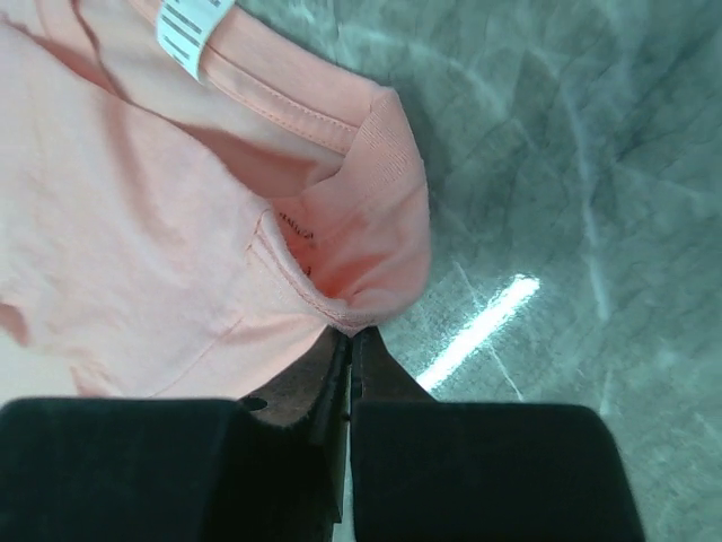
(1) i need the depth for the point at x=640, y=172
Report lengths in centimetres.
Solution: 14.0 centimetres.
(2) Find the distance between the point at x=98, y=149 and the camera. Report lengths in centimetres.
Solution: 20.1 centimetres.
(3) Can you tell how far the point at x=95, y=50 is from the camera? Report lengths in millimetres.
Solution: 186 millimetres.
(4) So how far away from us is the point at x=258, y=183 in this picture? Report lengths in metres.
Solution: 0.182 metres.
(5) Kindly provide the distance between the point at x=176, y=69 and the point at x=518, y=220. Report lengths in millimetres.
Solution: 147 millimetres.
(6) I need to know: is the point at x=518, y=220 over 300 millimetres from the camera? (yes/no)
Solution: No.
